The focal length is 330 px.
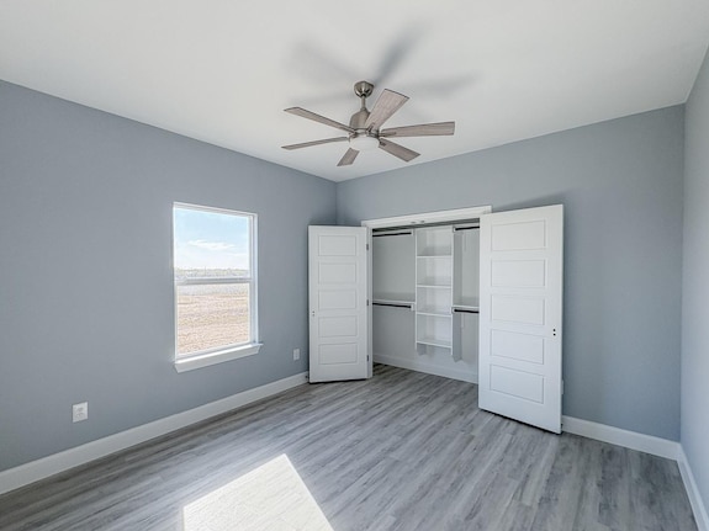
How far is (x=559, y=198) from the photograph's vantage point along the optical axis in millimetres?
3115

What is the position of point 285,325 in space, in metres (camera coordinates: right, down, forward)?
(-0.86, 0.77, 4.21)

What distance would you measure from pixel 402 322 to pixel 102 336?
147 inches

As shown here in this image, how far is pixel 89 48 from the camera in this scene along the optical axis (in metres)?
2.05

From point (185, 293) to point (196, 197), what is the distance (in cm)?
96

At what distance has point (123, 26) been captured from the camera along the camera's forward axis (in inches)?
73.3

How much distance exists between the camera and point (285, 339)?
4.20 m

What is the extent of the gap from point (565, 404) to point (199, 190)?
4.09 metres

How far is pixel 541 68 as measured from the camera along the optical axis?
7.07ft

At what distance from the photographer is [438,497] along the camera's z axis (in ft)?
7.03

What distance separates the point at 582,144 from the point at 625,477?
2713mm

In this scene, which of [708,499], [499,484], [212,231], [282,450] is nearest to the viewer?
[708,499]

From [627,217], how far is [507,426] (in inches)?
84.6

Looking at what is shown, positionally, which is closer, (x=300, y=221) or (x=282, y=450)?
(x=282, y=450)

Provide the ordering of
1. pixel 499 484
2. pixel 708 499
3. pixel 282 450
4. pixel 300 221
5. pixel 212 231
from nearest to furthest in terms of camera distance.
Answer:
pixel 708 499, pixel 499 484, pixel 282 450, pixel 212 231, pixel 300 221

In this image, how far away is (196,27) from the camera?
185 centimetres

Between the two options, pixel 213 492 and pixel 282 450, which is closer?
pixel 213 492

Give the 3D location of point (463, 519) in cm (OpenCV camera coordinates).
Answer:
(66, 154, 194)

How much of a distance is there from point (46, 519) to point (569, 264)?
4257mm

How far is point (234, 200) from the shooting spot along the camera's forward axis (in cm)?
371

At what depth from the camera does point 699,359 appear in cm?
201

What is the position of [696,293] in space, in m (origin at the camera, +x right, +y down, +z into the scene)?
(2.26, 0.19, 2.13)

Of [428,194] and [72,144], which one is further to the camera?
[428,194]
